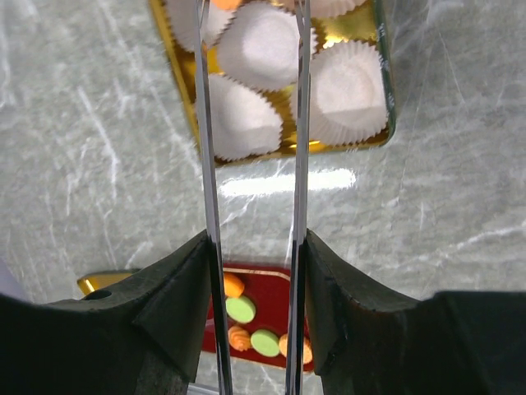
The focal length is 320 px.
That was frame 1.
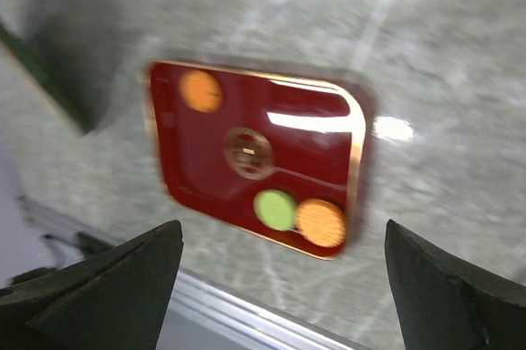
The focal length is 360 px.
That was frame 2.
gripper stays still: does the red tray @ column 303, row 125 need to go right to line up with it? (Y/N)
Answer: N.
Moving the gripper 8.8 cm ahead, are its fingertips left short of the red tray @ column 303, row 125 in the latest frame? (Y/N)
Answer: Y.
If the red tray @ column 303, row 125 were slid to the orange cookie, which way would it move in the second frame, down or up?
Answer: down
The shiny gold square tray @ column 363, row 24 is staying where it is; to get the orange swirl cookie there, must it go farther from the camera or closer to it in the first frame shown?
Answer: closer
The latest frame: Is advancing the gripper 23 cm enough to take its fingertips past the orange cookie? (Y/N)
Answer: Y.
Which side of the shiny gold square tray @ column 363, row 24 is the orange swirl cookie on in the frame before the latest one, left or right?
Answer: left
